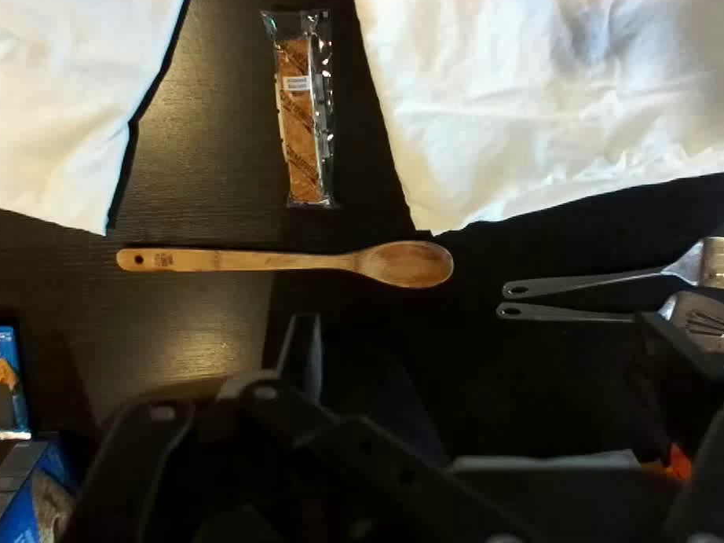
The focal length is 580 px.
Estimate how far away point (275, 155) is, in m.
0.484
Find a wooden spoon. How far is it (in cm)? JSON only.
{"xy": [405, 262], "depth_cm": 52.5}
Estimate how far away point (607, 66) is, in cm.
44.6
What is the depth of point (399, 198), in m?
0.501
